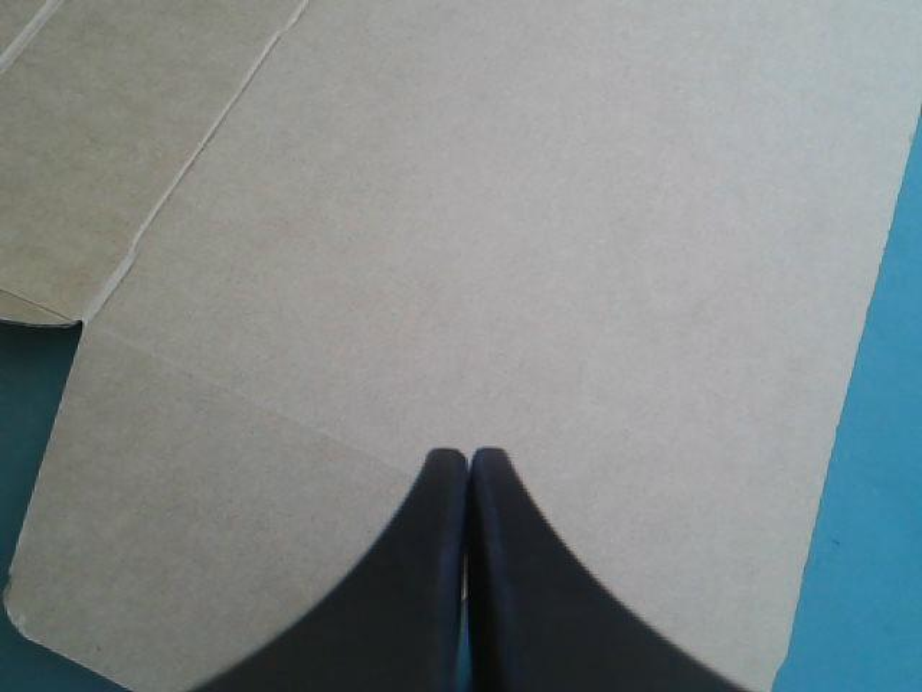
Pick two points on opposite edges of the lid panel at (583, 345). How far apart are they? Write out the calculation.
True size ≈ 30.6 cm
Opposite edges: (81, 345), (856, 345)
Apparent size = 856 - 81 = 775 px
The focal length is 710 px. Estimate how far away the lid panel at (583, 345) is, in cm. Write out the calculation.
Depth = focal length · true size / apparent size = 710 · 30.6 / 775 = 28.0 cm
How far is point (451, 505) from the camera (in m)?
0.10
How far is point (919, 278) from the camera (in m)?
0.31
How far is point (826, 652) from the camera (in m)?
0.26
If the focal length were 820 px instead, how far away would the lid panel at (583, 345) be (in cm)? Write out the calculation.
Depth = focal length · true size / apparent size = 820 · 30.6 / 775 = 32.4 cm
